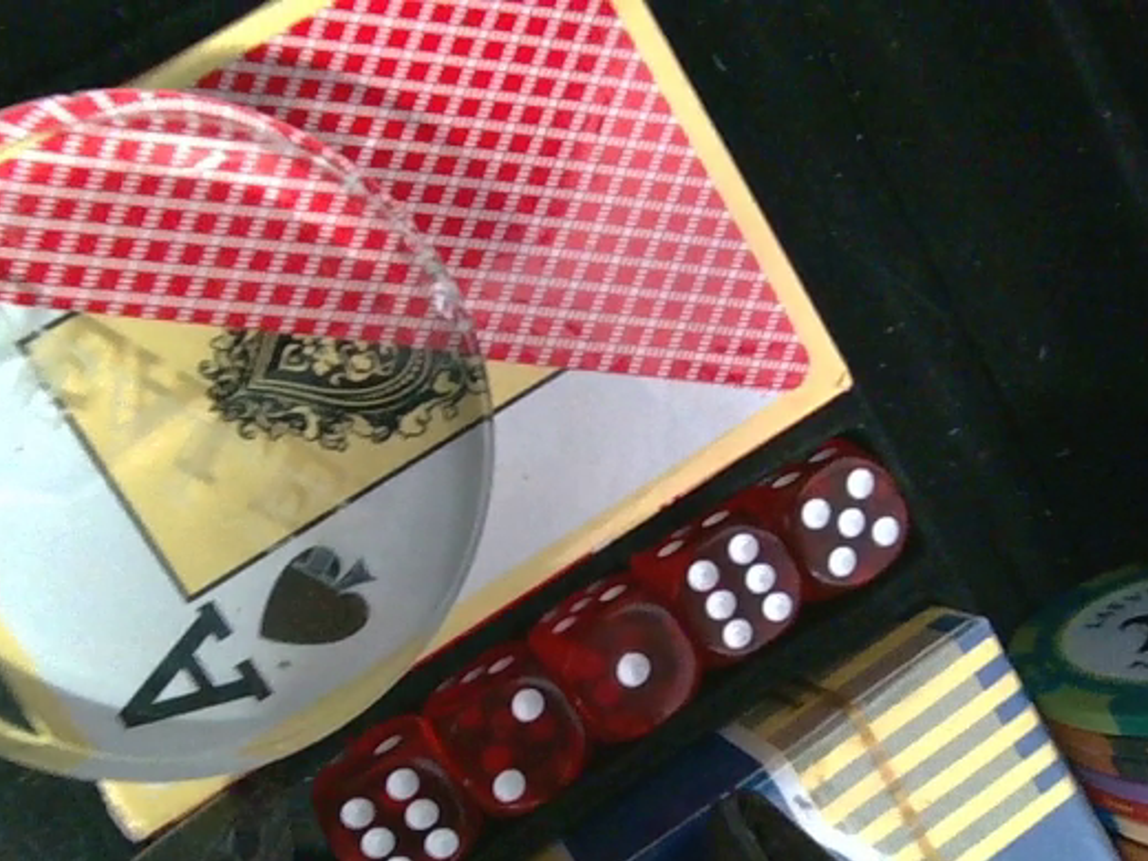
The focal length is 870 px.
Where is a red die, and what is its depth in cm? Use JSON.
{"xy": [398, 822], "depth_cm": 9.9}
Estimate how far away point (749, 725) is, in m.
0.106
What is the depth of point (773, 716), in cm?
10.5
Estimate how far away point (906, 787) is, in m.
0.099
